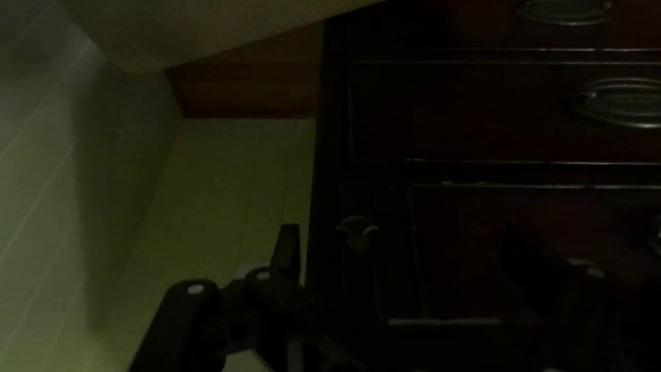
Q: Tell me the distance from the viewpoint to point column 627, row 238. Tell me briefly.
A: Point column 627, row 238 is at a depth of 21.9 centimetres.
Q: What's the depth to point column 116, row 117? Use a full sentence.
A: The distance from the camera to point column 116, row 117 is 75.4 centimetres.
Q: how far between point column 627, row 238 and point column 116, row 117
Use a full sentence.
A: From point column 627, row 238 to point column 116, row 117 it is 82.1 centimetres.
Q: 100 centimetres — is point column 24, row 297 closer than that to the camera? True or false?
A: True.
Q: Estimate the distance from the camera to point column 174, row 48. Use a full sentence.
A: From where the picture was taken, point column 174, row 48 is about 40.2 centimetres away.
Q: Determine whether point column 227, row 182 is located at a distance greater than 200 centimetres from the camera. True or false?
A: False.
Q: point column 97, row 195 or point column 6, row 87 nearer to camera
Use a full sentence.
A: Looking at point column 97, row 195 and point column 6, row 87, the camera sits closer to point column 6, row 87.
